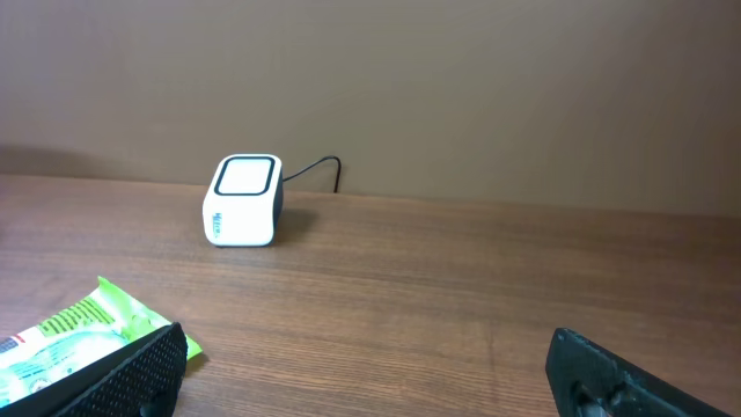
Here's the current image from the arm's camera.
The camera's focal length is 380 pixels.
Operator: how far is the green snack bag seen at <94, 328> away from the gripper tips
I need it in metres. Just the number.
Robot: 0.333
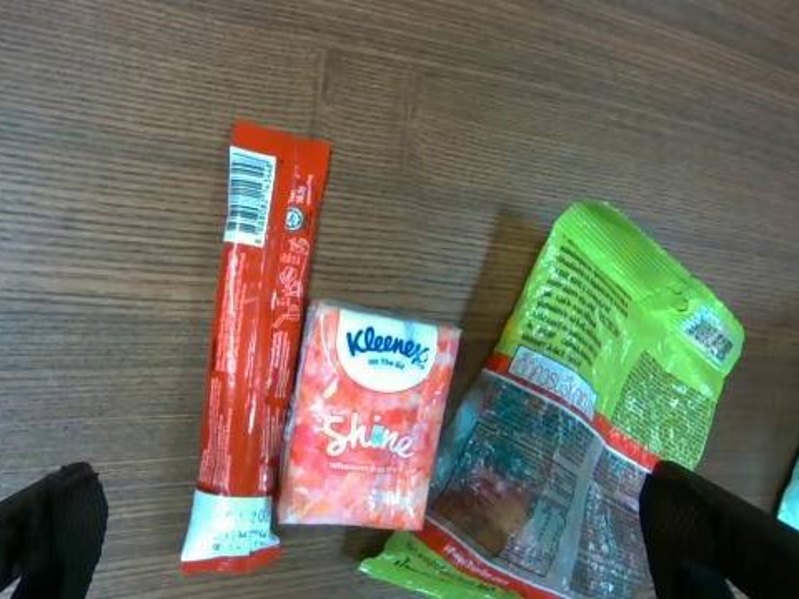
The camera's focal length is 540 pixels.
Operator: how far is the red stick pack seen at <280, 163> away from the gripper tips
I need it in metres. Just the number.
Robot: 0.128
